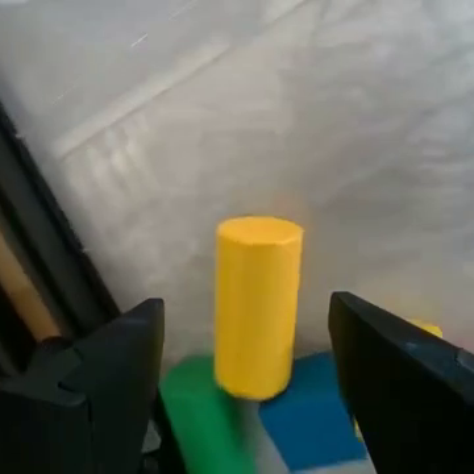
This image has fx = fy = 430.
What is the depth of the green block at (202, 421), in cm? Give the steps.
Physical span: about 3.1 cm
Opposite edges: (173, 431), (246, 407)
Span in the image = sqrt((246 - 173)^2 + (431 - 407)^2) = 77 px
Distance = focal length * physical span / span in the image = 430 * 3.1 / 77 = 17.3 cm
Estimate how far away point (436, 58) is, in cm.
13.0
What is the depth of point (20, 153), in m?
0.174
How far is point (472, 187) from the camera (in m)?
0.139
